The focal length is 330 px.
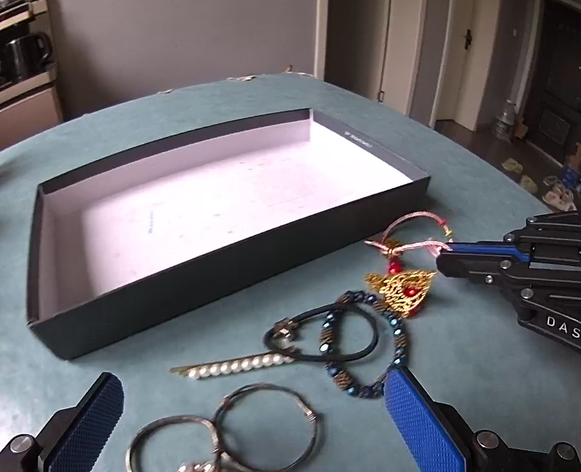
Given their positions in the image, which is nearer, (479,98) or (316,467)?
(316,467)

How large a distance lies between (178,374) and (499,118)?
393.1 centimetres

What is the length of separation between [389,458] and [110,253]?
226 mm

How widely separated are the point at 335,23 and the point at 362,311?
7.818 ft

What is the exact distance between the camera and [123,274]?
20.0 cm

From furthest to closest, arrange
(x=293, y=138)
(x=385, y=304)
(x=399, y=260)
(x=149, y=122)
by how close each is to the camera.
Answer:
(x=149, y=122) → (x=293, y=138) → (x=399, y=260) → (x=385, y=304)

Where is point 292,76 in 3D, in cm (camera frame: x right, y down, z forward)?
(1.2, -35.4, 65.9)

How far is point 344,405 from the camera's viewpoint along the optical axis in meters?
0.15

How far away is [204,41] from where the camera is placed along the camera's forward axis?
128.5 centimetres

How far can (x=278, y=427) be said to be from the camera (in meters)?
0.14

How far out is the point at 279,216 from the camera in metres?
0.25

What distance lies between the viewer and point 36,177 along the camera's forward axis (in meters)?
0.32

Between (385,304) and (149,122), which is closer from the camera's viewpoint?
(385,304)

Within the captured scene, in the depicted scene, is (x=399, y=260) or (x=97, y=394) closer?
(x=97, y=394)

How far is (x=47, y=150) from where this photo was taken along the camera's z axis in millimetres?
380

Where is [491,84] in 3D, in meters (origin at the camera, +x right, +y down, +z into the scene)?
(2.113, -1.647, 2.659)

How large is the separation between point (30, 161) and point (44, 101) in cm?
66.5

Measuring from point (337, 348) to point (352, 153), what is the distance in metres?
0.21

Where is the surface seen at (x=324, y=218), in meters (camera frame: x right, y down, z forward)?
(0.021, -0.011, 0.201)

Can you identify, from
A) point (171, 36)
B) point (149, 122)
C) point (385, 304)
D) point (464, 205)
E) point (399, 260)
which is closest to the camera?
point (385, 304)

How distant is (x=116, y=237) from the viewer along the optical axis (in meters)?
0.23

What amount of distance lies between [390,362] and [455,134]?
3151 mm

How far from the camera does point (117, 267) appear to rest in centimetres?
20.4
